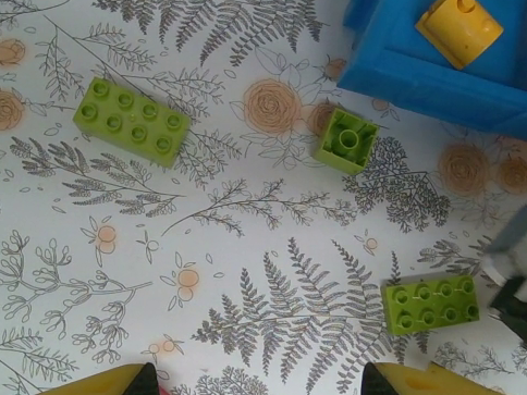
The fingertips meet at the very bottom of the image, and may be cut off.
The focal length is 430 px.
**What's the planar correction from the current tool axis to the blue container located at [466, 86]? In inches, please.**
Right by 5.0 in, up by 1.5 in.

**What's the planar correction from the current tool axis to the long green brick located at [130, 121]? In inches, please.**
Left by 3.0 in, up by 0.7 in.

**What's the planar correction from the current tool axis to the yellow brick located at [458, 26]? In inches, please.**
Right by 5.5 in, up by 2.8 in.

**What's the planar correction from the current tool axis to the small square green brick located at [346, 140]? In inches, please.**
Right by 2.4 in, up by 0.1 in.

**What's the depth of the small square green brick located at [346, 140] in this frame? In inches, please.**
11.0 in.

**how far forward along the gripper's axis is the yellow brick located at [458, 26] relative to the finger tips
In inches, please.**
9.9 in.

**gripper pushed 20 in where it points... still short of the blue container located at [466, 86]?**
No.

